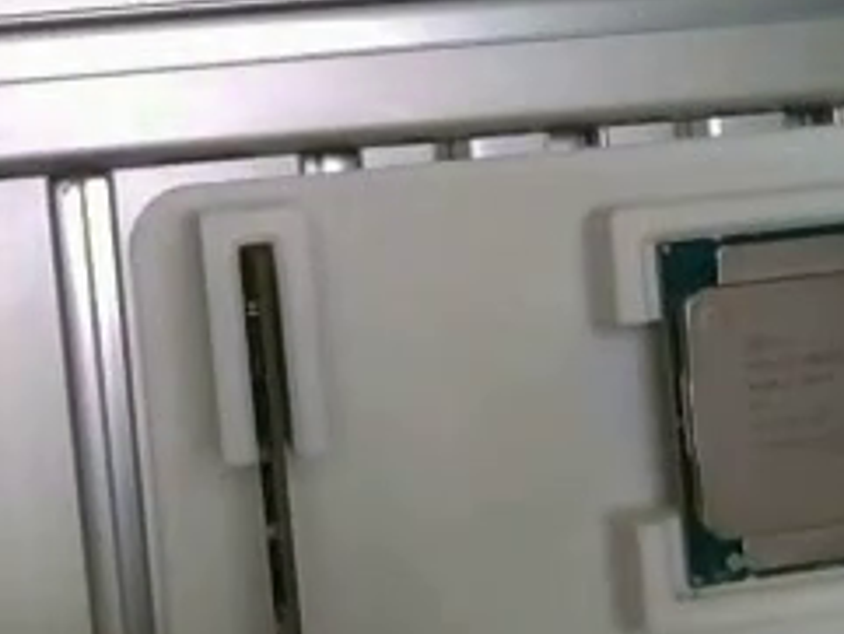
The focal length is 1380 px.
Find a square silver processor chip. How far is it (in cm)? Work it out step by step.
Location: (824, 369)
Endpoints: (817, 272), (832, 562)
Size in the image = √((832 − 817)² + (562 − 272)²) = 290 px
True size ≈ 4.4 cm
Distance = focal length × true size / size in the image = 1380 × 4.4 / 290 = 20.9 cm
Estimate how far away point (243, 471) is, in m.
0.211
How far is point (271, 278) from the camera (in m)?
0.187
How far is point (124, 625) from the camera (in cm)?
21.6
